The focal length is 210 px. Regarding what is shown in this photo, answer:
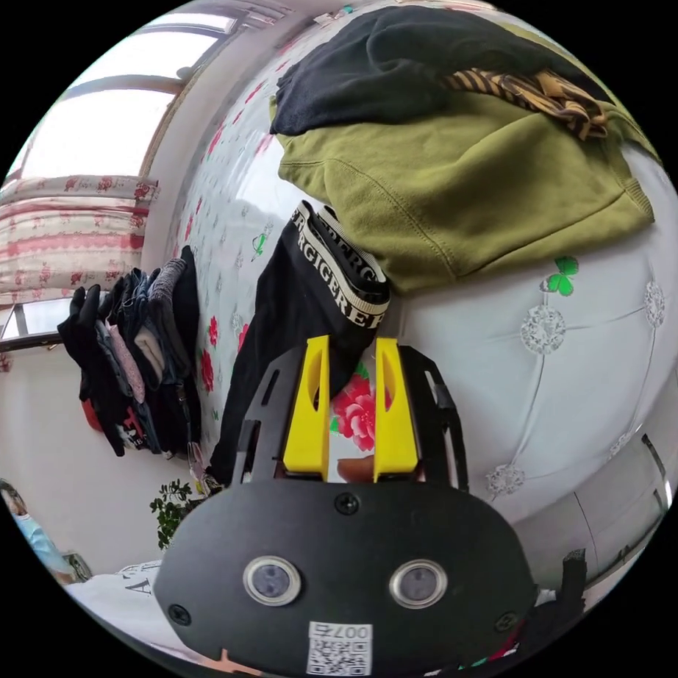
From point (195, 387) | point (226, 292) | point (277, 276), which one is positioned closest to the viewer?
point (277, 276)

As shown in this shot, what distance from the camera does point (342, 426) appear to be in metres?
0.20

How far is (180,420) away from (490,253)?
943 mm

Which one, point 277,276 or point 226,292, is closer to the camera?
point 277,276

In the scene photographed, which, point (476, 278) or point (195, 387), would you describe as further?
point (195, 387)

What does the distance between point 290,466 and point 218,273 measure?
487mm

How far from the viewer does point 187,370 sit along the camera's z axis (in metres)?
0.59

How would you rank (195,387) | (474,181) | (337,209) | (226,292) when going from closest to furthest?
(474,181) < (337,209) < (226,292) < (195,387)

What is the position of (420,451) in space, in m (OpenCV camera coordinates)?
(0.028, 0.038, 0.060)

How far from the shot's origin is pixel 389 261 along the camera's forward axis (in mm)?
130

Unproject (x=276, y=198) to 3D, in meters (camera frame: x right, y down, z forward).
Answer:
(-0.093, -0.210, 0.259)

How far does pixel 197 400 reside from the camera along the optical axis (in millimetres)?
631

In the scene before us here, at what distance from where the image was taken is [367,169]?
0.13 metres

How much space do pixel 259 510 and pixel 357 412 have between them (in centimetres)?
15.0

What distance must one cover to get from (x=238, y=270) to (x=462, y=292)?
0.36 meters

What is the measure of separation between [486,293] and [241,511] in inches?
6.38

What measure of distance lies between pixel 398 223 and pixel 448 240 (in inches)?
1.40

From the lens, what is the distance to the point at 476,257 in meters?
0.10

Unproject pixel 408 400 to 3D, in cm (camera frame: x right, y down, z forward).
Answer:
(2.8, 2.5, 7.8)

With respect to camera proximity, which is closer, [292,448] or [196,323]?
[292,448]

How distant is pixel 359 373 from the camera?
180mm

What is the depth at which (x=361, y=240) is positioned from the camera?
0.442 feet

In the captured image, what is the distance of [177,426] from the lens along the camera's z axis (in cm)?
61.2
